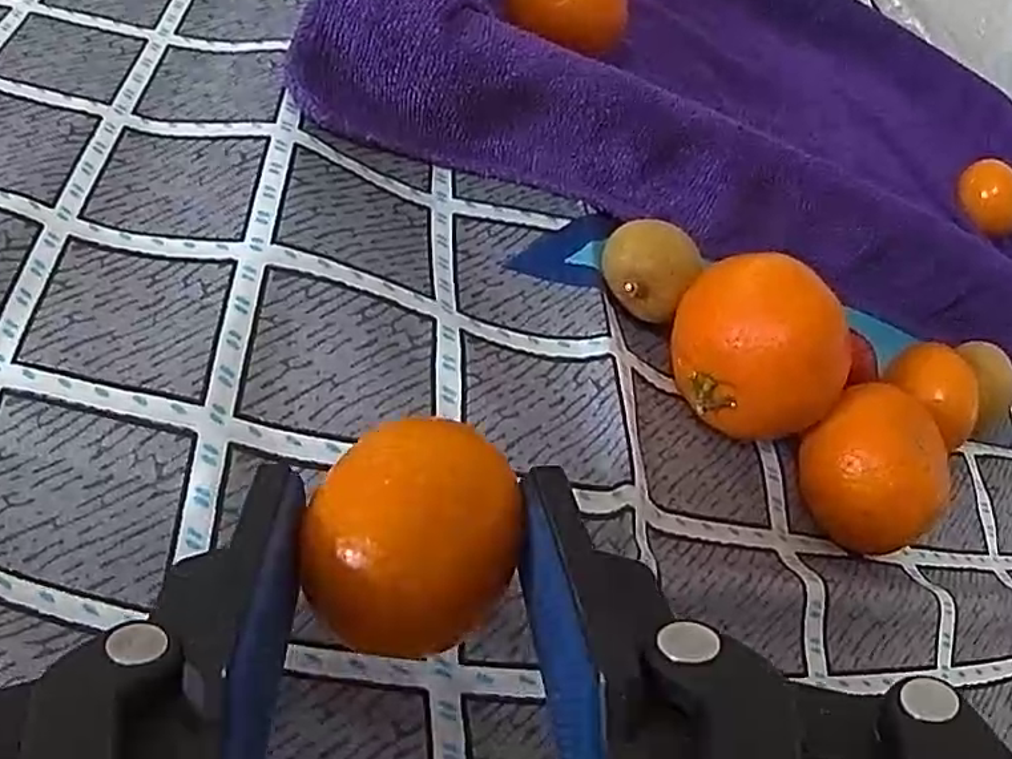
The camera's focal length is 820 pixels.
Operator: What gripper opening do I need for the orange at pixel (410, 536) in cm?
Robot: 3.3 centimetres
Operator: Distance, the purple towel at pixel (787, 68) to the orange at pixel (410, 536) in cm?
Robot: 31.8 centimetres
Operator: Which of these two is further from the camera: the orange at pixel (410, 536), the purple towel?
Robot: the purple towel
